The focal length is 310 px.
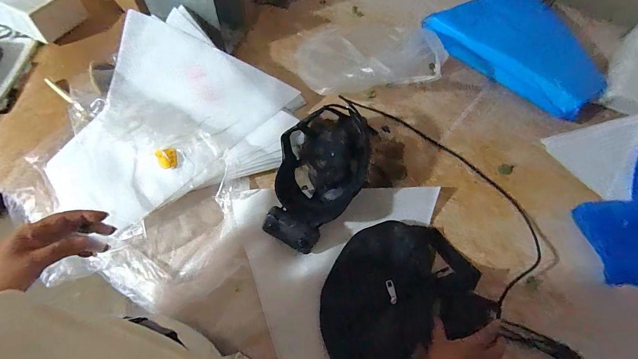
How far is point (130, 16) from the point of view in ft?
2.211

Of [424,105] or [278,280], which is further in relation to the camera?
[424,105]

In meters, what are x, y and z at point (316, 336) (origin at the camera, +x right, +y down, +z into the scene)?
(-0.004, 0.267, 0.533)

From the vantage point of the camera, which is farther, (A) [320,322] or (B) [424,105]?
(B) [424,105]

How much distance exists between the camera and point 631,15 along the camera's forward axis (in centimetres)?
85.3

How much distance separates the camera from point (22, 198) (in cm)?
58.5

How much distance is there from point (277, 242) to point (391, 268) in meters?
0.216

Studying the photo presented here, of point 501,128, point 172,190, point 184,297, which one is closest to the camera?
point 184,297

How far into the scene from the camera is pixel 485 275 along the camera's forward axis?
0.595 meters

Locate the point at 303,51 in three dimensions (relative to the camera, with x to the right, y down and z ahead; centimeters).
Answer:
(-4.0, -32.3, 78.1)

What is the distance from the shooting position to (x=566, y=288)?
597 millimetres

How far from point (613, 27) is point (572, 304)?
2.666 feet

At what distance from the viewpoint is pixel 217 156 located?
0.606 m

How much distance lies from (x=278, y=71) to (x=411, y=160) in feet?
1.244

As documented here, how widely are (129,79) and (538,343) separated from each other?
929 mm

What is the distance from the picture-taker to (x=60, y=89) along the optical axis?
2.226 ft

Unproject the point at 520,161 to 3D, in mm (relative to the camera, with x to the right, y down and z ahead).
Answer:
(450, -41, 702)

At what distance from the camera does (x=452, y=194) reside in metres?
0.662

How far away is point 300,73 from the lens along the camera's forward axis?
754 mm

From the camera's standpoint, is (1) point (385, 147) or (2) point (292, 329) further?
(1) point (385, 147)

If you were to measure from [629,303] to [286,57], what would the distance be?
2.862ft

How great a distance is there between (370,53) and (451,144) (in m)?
0.309

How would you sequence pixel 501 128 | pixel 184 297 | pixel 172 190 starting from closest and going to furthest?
pixel 184 297, pixel 172 190, pixel 501 128
